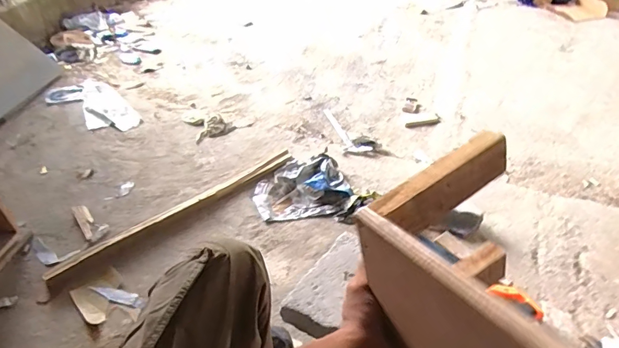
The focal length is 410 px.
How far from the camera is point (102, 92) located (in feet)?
5.64

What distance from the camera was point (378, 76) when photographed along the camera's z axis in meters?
2.04

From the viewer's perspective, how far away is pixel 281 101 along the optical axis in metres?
1.81

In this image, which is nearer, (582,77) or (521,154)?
(521,154)

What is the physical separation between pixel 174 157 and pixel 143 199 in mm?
235

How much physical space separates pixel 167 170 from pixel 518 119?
1.42m

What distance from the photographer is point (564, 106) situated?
1813 millimetres

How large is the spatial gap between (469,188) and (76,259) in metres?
1.01

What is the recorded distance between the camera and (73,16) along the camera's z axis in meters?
2.21

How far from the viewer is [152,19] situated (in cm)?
245.8

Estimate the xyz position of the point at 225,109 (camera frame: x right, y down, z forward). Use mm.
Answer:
(-361, -276, 1758)

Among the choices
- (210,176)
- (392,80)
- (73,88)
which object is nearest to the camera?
(210,176)

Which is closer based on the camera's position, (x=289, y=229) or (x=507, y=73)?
(x=289, y=229)

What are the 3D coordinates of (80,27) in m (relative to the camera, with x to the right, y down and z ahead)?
(-1.214, -0.776, 2.184)

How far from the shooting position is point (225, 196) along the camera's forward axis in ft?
4.20

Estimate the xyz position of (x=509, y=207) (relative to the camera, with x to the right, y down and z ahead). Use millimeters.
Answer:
(615, 102, 1263)

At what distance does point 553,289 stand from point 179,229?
100.8 centimetres

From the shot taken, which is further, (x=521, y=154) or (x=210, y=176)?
(x=521, y=154)

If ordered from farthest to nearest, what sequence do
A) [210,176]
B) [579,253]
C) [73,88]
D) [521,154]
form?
[73,88]
[521,154]
[210,176]
[579,253]

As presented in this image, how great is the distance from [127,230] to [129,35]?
147.1 cm

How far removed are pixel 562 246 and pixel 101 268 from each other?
1.25 metres

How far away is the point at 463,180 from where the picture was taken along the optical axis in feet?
1.55

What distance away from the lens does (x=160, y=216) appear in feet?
3.92
